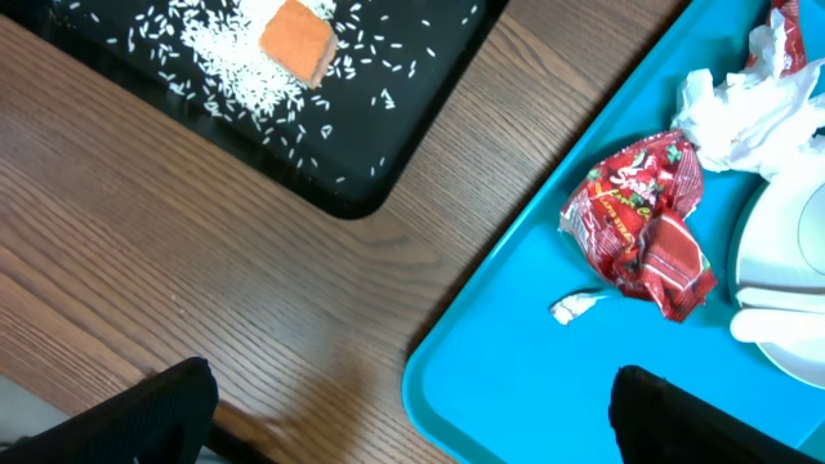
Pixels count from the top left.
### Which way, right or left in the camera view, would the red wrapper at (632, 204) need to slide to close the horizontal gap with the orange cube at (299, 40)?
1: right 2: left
2

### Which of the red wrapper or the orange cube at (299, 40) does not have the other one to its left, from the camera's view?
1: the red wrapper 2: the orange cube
2

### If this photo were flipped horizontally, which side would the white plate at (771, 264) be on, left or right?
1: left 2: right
1

